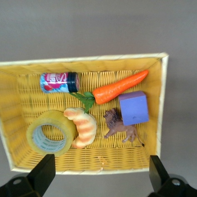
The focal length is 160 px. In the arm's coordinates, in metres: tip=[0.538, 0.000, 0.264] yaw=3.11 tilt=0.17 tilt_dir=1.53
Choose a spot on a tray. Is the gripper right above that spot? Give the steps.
Tray: pixel (85, 59)
Going straight down, the gripper lands at: (108, 98)
Error right in the picture ≈ -0.045 m
Error up in the picture ≈ 0.091 m
Picture right, in the arm's axes = (cos(yaw), sin(yaw)) = (cos(3.11), sin(3.11)) = (-1.000, 0.032)
Picture up, in the arm's axes = (-sin(yaw), cos(yaw)) = (-0.032, -1.000)
Move = error right · picture right + error up · picture up = -0.045 · (-1.000, 0.032) + 0.091 · (-0.032, -1.000) = (0.042, -0.092) m
Target = tip + move = (0.538, 0.000) + (0.042, -0.092) = (0.580, -0.092) m
Length of the move = √(0.042² + (-0.092)²) = 0.101 m
Lined up (within 0.02 m)? 0.101 ≥ 0.02, so no
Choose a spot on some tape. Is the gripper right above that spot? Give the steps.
Tape: pixel (50, 138)
Going straight down, the gripper lands at: (108, 98)
Error right in the picture ≈ -0.168 m
Error up in the picture ≈ -0.125 m
Picture right, in the arm's axes = (cos(yaw), sin(yaw)) = (cos(3.11), sin(3.11)) = (-1.000, 0.032)
Picture up, in the arm's axes = (-sin(yaw), cos(yaw)) = (-0.032, -1.000)
Move = error right · picture right + error up · picture up = -0.168 · (-1.000, 0.032) + (-0.125) · (-0.032, -1.000) = (0.172, 0.120) m
Target = tip + move = (0.538, 0.000) + (0.172, 0.120) = (0.710, 0.120) m
Length of the move = √(0.172² + 0.120²) = 0.210 m
Lined up (within 0.02 m)? 0.210 ≥ 0.02, so no
